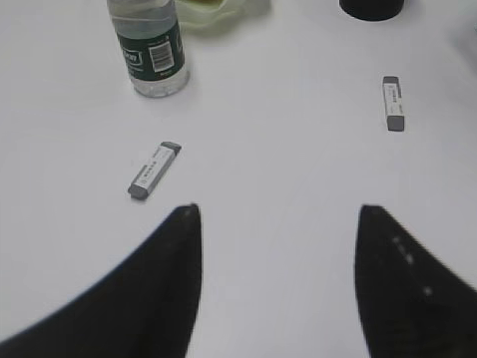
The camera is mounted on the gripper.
- How far are the fingers' ends from the bottle at 141,4?
1: 6.5 inches
2: 13.8 inches
- 2
